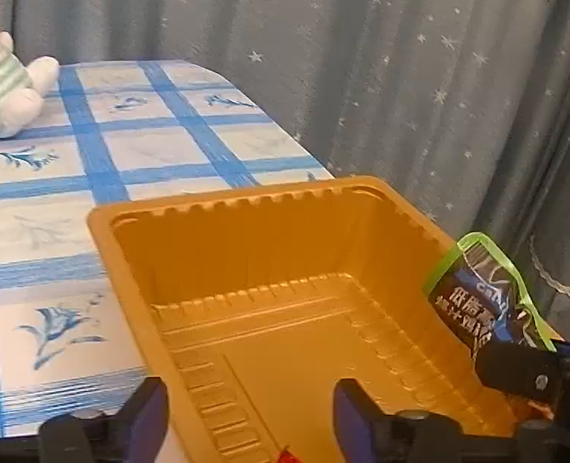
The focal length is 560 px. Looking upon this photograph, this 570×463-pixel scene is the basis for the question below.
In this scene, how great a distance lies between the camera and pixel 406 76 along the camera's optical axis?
3.436ft

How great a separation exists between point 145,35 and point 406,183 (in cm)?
63.8

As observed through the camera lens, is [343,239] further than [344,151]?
No

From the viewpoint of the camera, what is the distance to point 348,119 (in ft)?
3.57

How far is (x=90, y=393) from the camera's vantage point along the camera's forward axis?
0.889 ft

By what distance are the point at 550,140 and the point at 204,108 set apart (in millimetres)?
980

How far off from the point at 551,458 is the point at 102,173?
1.405 ft

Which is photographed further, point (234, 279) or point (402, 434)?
point (234, 279)

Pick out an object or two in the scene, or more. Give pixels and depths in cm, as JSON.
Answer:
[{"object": "orange ribbed tray", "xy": [268, 223], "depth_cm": 35.6}]

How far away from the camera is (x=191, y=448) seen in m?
0.19

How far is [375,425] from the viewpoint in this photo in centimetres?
10.3

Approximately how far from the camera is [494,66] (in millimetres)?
1023

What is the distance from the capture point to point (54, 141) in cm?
49.0

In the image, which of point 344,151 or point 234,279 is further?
point 344,151

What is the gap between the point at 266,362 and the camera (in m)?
0.32

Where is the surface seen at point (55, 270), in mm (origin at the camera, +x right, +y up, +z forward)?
(-150, -25, 344)

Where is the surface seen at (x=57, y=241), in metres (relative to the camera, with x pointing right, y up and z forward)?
(-0.157, -0.006, 0.365)

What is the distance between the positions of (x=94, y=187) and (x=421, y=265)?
261 mm
